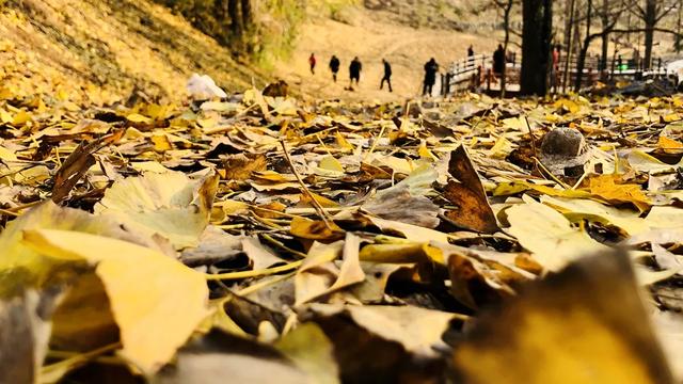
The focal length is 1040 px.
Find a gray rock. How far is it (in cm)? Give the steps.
Pixel: (565, 152)
Endpoints: (552, 130), (578, 176)
Apparent size = sqrt((578 - 552)^2 + (176 - 130)^2) = 53 px
Real size: about 6.0 cm
Depth = focal length * real size / apparent size = 1040 * 6.0 / 53 = 117.7 cm
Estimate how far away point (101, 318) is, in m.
1.024
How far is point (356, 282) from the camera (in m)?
1.044
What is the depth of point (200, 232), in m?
1.063
